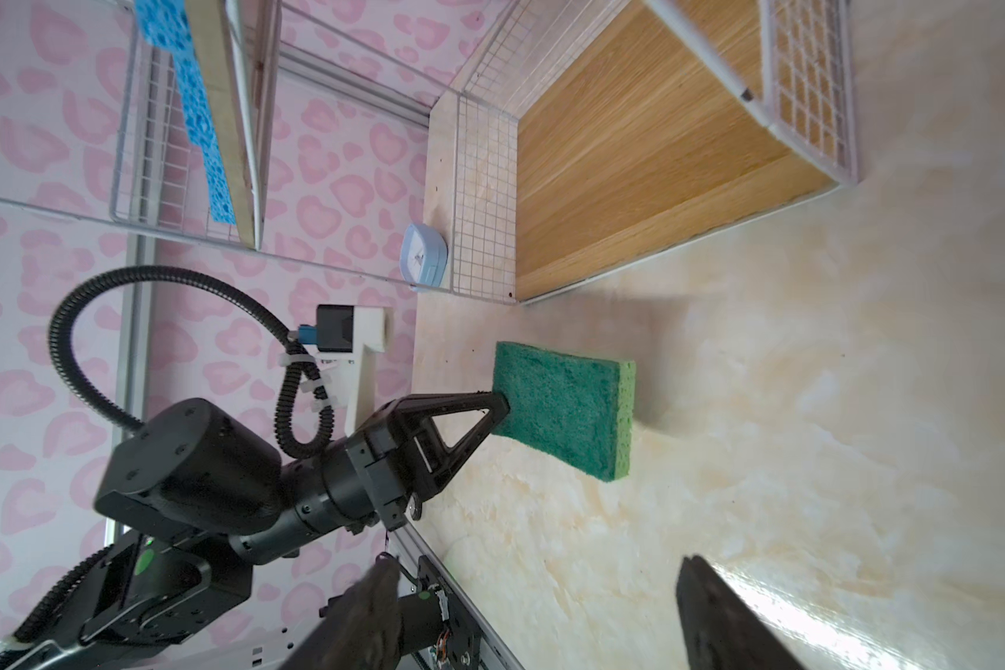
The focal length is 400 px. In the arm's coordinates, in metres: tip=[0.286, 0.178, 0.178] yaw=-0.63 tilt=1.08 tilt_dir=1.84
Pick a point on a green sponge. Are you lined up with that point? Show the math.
Green sponge: pixel (568, 392)
Where the gripper would land if lowered straight down: (834, 494)
Error right in the picture ≈ -0.122 m
Error up in the picture ≈ 0.047 m
Picture right, in the arm's axes = (cos(yaw), sin(yaw)) = (cos(-0.63), sin(-0.63)) = (0.808, -0.589)
Picture up, in the arm's axes = (-sin(yaw), cos(yaw)) = (0.589, 0.808)
Move = error right × picture right + error up × picture up = -0.122 × (0.808, -0.589) + 0.047 × (0.589, 0.808) = (-0.071, 0.110) m
Target = tip + move = (0.286, 0.178) + (-0.071, 0.110) = (0.215, 0.288) m
Length of the move = √((-0.071)² + 0.110²) = 0.131 m
Lined up (within 0.02 m)? 0.131 ≥ 0.02, so no
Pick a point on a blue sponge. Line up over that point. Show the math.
Blue sponge: pixel (176, 42)
Where the gripper would land if lowered straight down: (834, 494)
Error right in the picture ≈ -0.077 m
Error up in the picture ≈ 0.146 m
Picture right, in the arm's axes = (cos(yaw), sin(yaw)) = (cos(-0.63), sin(-0.63)) = (0.808, -0.589)
Picture up, in the arm's axes = (-sin(yaw), cos(yaw)) = (0.589, 0.808)
Move = error right × picture right + error up × picture up = -0.077 × (0.808, -0.589) + 0.146 × (0.589, 0.808) = (0.024, 0.163) m
Target = tip + move = (0.286, 0.178) + (0.024, 0.163) = (0.310, 0.341) m
Length of the move = √(0.024² + 0.163²) = 0.165 m
Lined up already (within 0.02 m)? 0.165 ≥ 0.02, so no
